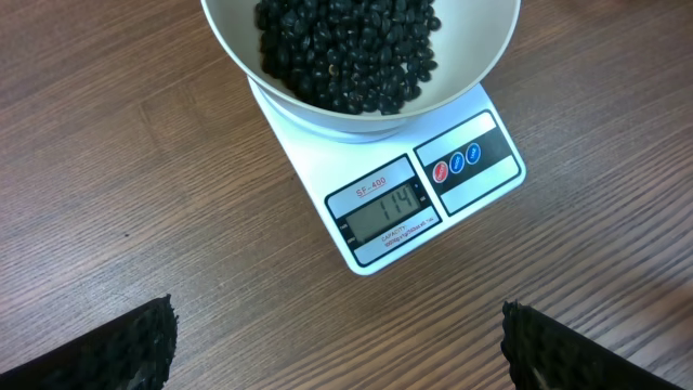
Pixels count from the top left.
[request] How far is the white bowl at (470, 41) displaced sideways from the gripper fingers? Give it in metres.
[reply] It comes to 0.075m to the right.
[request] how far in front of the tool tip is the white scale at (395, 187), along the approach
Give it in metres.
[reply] Roughly 0.154m.
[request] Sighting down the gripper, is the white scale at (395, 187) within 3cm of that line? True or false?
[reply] false
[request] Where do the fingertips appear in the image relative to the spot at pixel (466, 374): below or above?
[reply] In the image, the fingertips are above the spot at pixel (466, 374).
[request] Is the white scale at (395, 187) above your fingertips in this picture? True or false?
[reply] True.
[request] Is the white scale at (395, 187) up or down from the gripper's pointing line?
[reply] The gripper should go down.
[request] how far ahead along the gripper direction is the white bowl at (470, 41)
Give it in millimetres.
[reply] It's 164mm.
